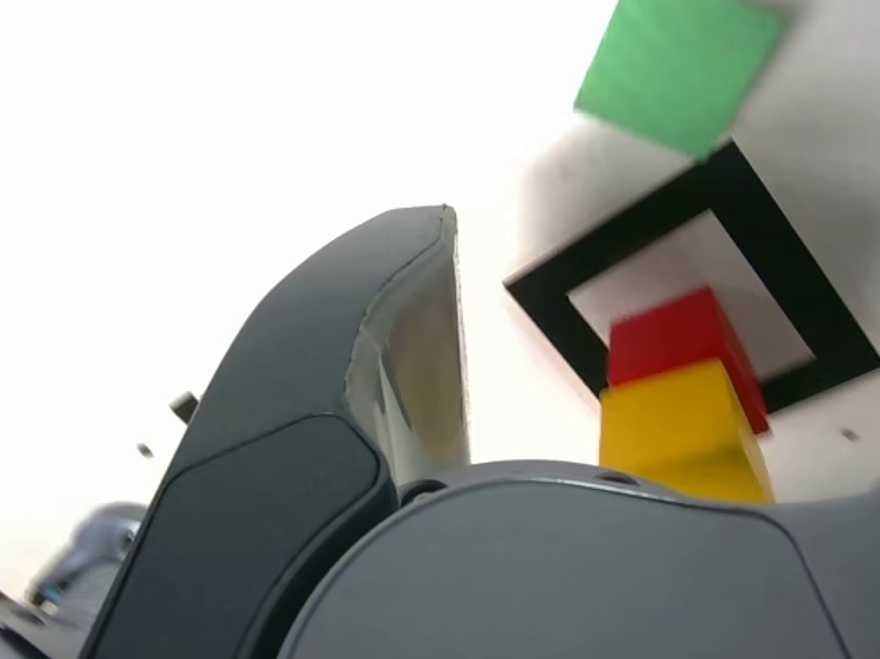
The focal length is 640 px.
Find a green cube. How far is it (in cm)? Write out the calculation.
Position in the image: (685, 46)
Edge pixels: (606, 29), (747, 92)
Size in the image = √((747 − 606)² + (92 − 29)²) = 154 px
Actual size ≈ 4.1 cm
Depth = focal length × actual size / size in the image = 640 × 4.1 / 154 = 17.0 cm
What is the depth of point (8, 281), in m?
0.31
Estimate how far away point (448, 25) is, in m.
0.21
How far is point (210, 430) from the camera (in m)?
0.07
